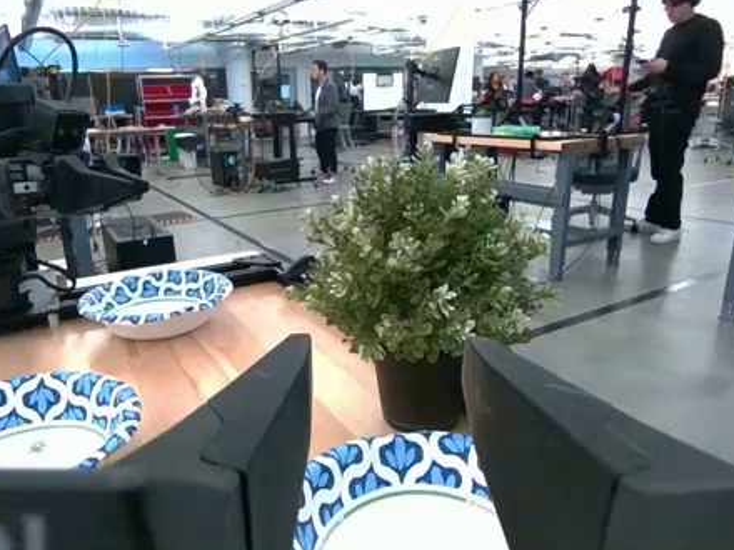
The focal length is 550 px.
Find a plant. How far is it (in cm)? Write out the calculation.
Location: (421, 285)
Opposite edges: (401, 165), (435, 359)
Apparent size = sqrt((435 - 401)^2 + (359 - 165)^2) = 197 px
Real size ≈ 13.5 cm
Depth = focal length * real size / apparent size = 550 * 13.5 / 197 = 37.7 cm
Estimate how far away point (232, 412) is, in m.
0.074
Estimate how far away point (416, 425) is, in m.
0.431
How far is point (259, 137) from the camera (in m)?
5.828
